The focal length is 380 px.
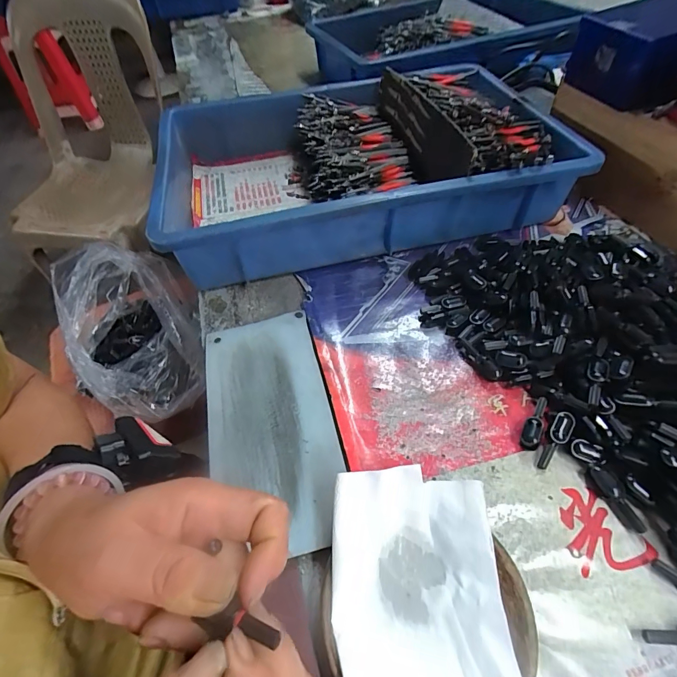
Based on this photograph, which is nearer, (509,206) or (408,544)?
(408,544)

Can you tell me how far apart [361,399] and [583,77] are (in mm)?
423

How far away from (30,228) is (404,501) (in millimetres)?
1135

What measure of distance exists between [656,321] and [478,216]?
0.18 metres

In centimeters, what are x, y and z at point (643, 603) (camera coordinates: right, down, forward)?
(17.6, 15.2, 22.0)

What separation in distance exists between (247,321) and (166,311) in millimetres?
165

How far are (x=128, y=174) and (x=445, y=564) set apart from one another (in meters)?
1.30

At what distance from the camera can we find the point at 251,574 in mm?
161

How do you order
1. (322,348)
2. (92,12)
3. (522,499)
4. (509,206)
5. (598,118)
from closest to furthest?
1. (522,499)
2. (322,348)
3. (509,206)
4. (598,118)
5. (92,12)

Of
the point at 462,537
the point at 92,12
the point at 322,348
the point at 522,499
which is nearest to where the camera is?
the point at 462,537

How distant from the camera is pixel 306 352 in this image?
331mm

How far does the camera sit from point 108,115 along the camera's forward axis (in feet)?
3.63

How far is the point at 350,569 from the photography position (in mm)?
220

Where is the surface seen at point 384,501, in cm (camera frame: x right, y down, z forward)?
(2.9, 10.1, 23.7)

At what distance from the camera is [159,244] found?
329 mm

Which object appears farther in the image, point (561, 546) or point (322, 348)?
point (322, 348)

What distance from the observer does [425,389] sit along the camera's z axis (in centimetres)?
31.0

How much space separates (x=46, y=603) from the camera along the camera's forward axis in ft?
0.69

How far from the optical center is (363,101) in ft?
1.74

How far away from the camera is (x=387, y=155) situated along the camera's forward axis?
0.44 m

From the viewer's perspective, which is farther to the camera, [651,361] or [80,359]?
[80,359]

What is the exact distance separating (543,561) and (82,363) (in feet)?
1.59

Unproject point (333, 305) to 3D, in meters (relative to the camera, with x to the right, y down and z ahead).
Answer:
(-0.005, -0.032, 0.373)
